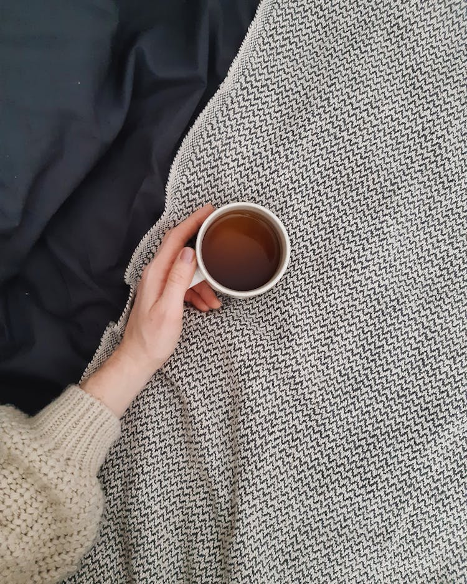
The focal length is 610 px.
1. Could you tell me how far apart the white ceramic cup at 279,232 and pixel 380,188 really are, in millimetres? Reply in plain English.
That's roughly 110 mm.
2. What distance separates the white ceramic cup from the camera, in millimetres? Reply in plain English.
It's roughly 555 mm from the lens.
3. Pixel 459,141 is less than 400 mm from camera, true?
No.
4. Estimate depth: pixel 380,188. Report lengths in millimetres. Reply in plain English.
About 578 mm from the camera.
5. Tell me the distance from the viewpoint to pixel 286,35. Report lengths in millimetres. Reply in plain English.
Looks like 581 mm.
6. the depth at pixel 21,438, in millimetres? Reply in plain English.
502 mm or so.
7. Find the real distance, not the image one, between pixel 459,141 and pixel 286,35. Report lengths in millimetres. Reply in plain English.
Just about 193 mm.
